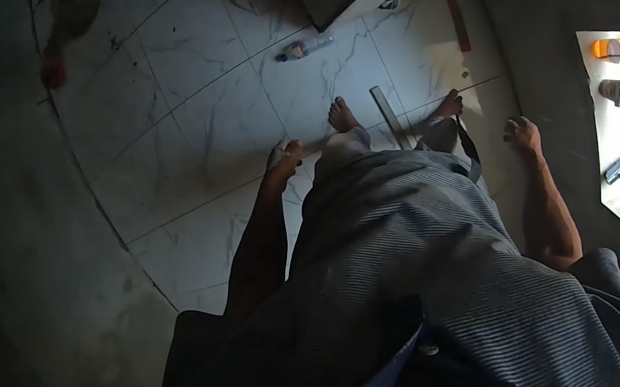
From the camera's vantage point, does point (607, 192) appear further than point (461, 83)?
No

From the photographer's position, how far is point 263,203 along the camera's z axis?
50.5 centimetres

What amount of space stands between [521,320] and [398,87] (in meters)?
1.189

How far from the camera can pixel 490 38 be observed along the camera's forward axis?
37.52 inches

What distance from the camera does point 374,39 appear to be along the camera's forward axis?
110.4cm

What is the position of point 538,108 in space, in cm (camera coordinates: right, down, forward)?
(85.2, -31.9, 87.6)

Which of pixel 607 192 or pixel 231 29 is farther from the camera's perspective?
pixel 231 29

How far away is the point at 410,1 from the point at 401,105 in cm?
45.3

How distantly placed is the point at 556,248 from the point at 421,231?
0.709 feet

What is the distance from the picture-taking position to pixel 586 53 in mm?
459

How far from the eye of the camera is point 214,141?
147.7 cm

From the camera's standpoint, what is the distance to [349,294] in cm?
21.6

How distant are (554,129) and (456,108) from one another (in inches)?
18.31

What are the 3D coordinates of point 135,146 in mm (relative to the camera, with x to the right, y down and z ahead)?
(-1088, -264, 1642)

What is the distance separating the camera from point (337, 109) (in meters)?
1.254

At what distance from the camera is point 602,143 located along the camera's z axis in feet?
1.811

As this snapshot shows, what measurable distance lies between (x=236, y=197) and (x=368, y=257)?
1.369 metres

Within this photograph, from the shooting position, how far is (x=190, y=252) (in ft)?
5.921

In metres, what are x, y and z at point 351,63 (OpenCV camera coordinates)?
(0.159, -0.541, 1.173)

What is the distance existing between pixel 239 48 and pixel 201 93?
299 millimetres
